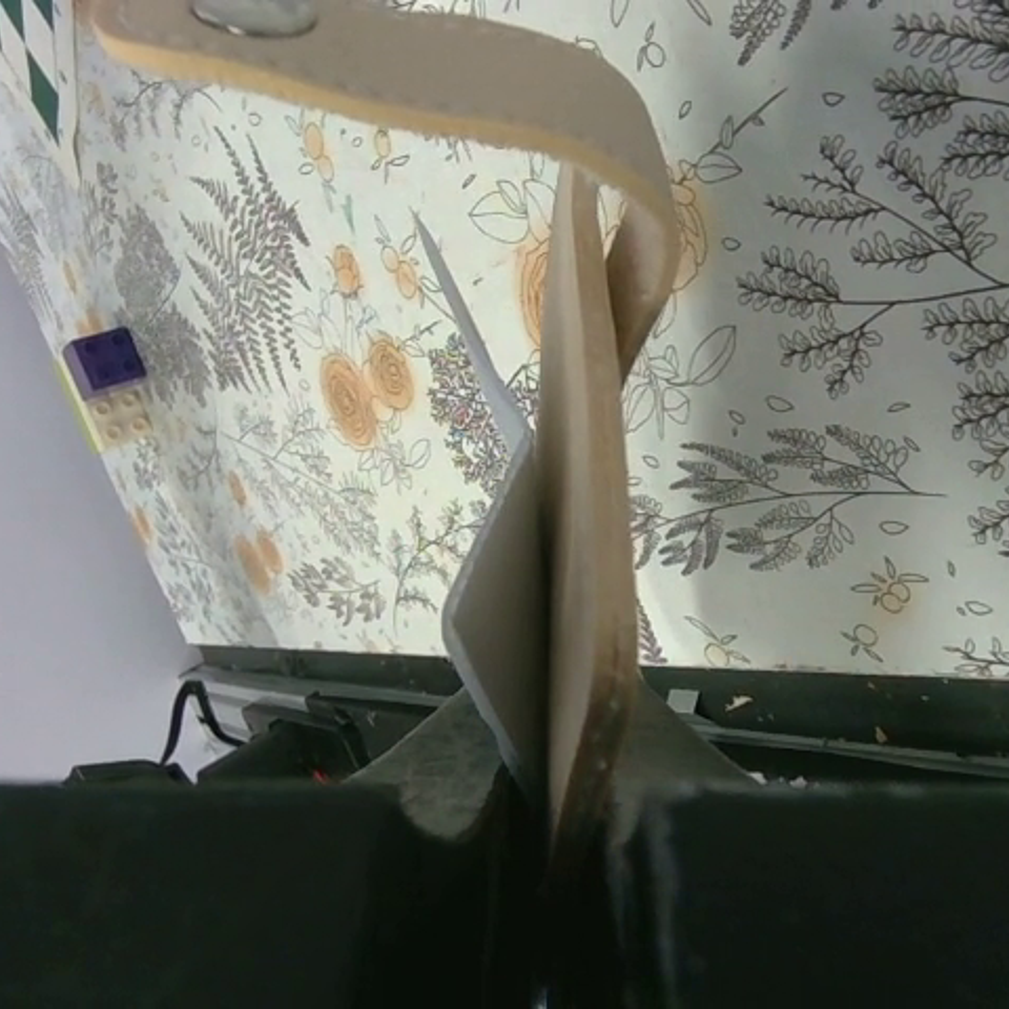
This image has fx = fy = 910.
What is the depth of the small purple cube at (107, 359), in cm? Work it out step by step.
Real size ≈ 3.8 cm
Opposite edges: (71, 372), (134, 350)
Apparent size = sqrt((134 - 71)^2 + (372 - 350)^2) = 67 px
Distance from the camera = focal length * real size / apparent size = 910 * 3.8 / 67 = 51.6 cm
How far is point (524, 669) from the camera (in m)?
0.095
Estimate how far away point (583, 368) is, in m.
0.094
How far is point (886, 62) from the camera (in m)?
0.159
